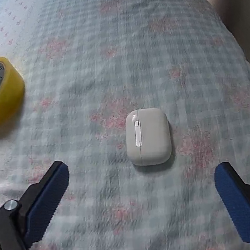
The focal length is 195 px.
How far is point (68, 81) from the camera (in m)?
0.239
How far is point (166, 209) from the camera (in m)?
0.165
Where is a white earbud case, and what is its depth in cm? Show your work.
Location: (148, 136)
Endpoints: (145, 108), (151, 165)
Apparent size = sqrt((151 - 145)^2 + (165 - 108)^2) = 57 px
Real size ≈ 5.7 cm
Distance = focal length * real size / apparent size = 195 * 5.7 / 57 = 19.5 cm
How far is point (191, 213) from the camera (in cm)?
16.2
